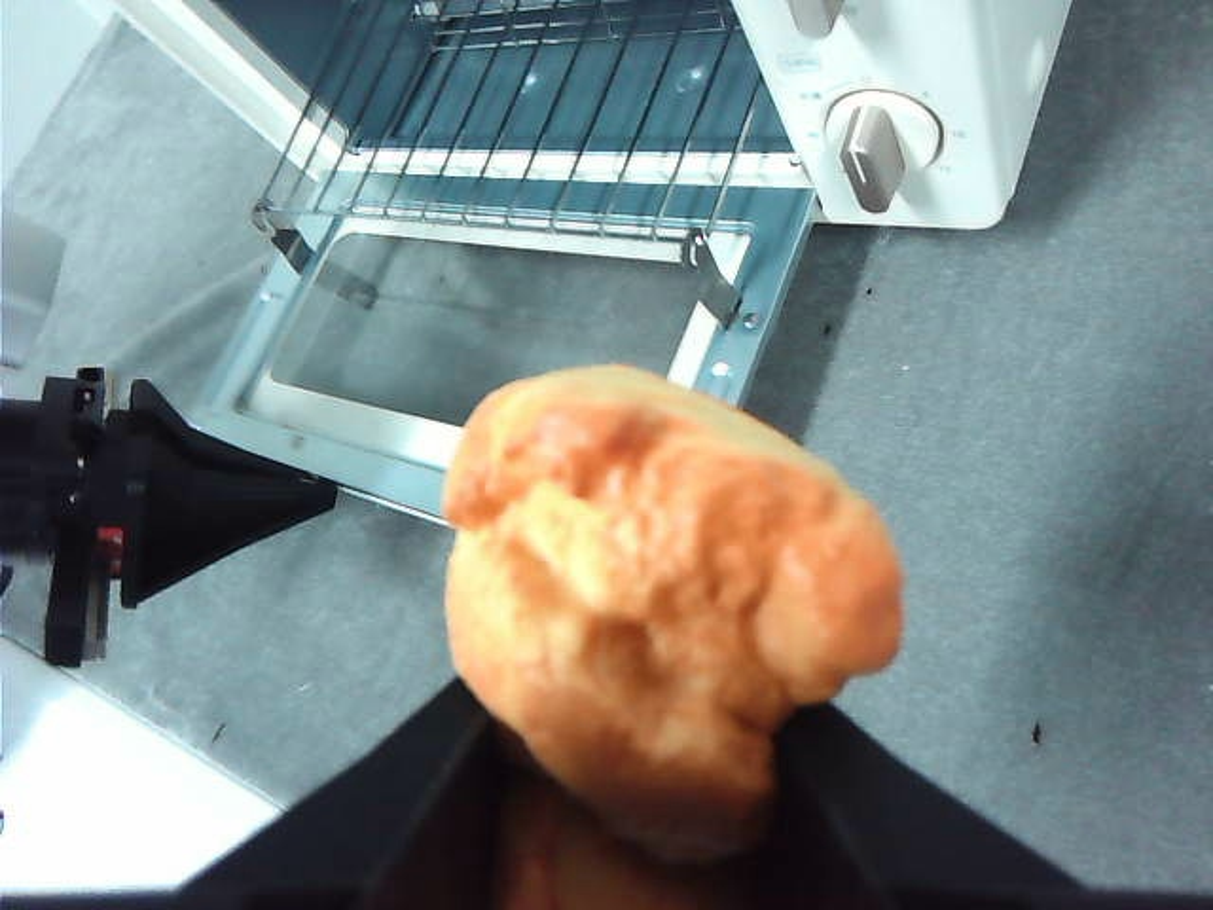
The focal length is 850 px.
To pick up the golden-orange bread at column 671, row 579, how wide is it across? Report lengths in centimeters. Approximately 4.4 cm.
